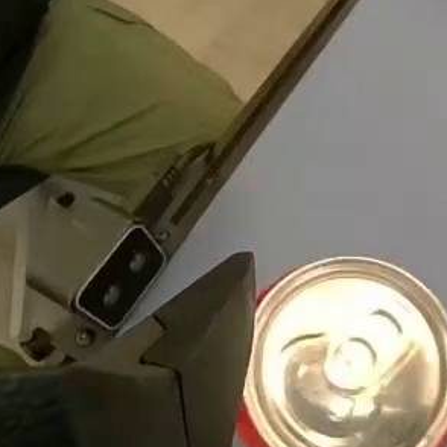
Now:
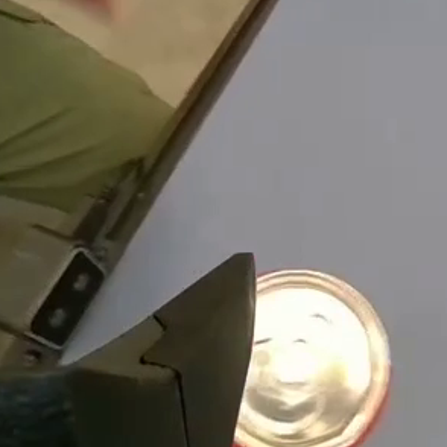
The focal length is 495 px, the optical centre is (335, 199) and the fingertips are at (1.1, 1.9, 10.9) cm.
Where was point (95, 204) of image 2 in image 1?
[159, 182]
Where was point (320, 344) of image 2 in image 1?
[381, 344]
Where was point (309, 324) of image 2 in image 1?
[369, 320]
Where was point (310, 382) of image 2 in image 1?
[367, 389]
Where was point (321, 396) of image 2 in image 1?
[379, 406]
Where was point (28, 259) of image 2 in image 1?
[86, 232]
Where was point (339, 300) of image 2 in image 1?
[402, 294]
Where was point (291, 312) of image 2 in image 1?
[349, 305]
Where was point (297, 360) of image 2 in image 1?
[351, 362]
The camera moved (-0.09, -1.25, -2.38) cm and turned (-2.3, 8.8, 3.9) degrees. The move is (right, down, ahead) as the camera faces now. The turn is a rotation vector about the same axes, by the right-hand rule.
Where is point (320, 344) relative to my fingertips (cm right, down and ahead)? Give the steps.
Same point in image 1: (381, 344)
Lens distortion: small
With the camera's turn undone = (381, 344) rotated by (2.3, -8.8, -3.9) degrees = (314, 321)
Shift in y = 321 - 344 = -23 px
Pixels from centre = 321 - 199 = 122 px
Depth = (focal length · move down - pixels from centre · move ahead) / shift = (495 · (-1.25) - 122 · (-2.38)) / (-23) = (-618.75 - (-290.36)) / (-23) = -328.39 / (-23) = 14.3 cm
Right of the camera = (x - centre x) · depth / focal length = (320 - 335) · 14.3 / 495 = -0.4 cm
Down from the camera = (y - centre y) · depth / focal length = (344 - 199) · 14.3 / 495 = 4.2 cm
Offset = (right, down, depth) - fingertips = (-0.4, 4.2, 14.3) - (1.1, 1.9, 10.9) = (-1.5, 2.3, 3.4) cm
Would the fingertips close on that exact spot? no
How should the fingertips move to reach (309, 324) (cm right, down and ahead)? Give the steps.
Same point in image 1: (369, 320)
Lens distortion: small
With the camera's turn undone = (369, 320) rotated by (2.3, -8.8, -3.9) degrees = (300, 299)
Shift in y = 299 - 324 = -25 px
Pixels from centre = 299 - 199 = 100 px
Depth = (focal length · move down - pixels from centre · move ahead) / shift = (495 · (-1.25) - 100 · (-2.38)) / (-25) = (-618.75 - (-238)) / (-25) = -380.75 / (-25) = 15.2 cm
Right of the camera = (x - centre x) · depth / focal length = (309 - 335) · 15.2 / 495 = -0.8 cm
Down from the camera = (y - centre y) · depth / focal length = (324 - 199) · 15.2 / 495 = 3.8 cm
Offset = (right, down, depth) - fingertips = (-0.8, 3.8, 15.2) - (1.1, 1.9, 10.9) = (-1.9, 1.9, 4.3) cm
Would the fingertips close on that exact spot? no
